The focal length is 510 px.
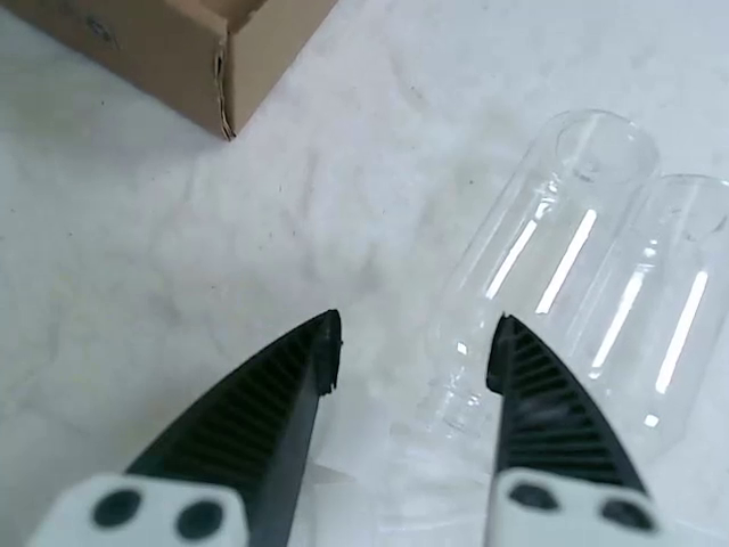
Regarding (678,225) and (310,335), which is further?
(678,225)

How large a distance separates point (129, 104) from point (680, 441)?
0.26 metres

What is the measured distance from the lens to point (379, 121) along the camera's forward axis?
22.8 centimetres

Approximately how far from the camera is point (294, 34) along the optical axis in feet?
0.70

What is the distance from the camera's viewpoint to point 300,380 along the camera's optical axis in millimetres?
114

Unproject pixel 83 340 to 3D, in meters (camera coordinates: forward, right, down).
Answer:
(0.171, -0.096, 0.022)

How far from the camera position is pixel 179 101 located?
199 millimetres

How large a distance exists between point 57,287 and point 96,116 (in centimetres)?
6.9

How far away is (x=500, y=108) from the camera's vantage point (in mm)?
248

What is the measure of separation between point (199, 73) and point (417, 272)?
10.8 centimetres

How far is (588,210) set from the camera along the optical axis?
238mm

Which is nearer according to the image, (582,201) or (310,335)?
(310,335)

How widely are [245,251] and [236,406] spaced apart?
9.9 cm

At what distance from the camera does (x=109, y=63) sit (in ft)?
0.66

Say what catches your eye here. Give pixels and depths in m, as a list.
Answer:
- capless bottle (535,252): 0.224 m

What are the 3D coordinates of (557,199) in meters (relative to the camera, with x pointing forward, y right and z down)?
(0.237, 0.084, -0.034)

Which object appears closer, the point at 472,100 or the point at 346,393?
the point at 346,393

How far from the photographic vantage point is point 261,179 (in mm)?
205
